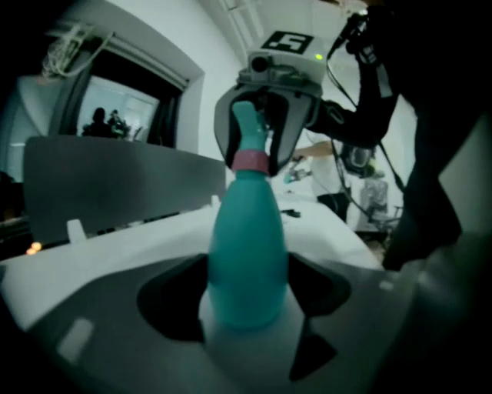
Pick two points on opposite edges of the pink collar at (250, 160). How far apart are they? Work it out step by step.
True size ≈ 2.5 cm
Edge pixels: (234, 159), (267, 163)
Size in pixels = √((267 - 234)² + (163 - 159)²) = 33 px
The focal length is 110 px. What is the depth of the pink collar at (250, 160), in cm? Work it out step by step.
Distance from the camera = focal length × true size / size in pixels = 110 × 2.5 / 33 = 8.3 cm
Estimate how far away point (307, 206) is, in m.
0.618
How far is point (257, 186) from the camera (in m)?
0.080
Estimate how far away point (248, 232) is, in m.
0.070
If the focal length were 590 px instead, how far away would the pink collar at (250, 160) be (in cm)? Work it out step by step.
Distance from the camera = focal length × true size / size in pixels = 590 × 2.5 / 33 = 44.7 cm
